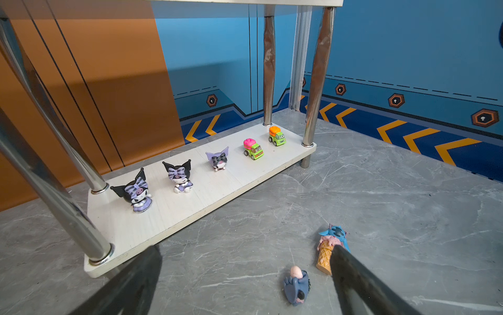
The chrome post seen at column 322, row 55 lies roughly 38.5 cm from the fingertips.
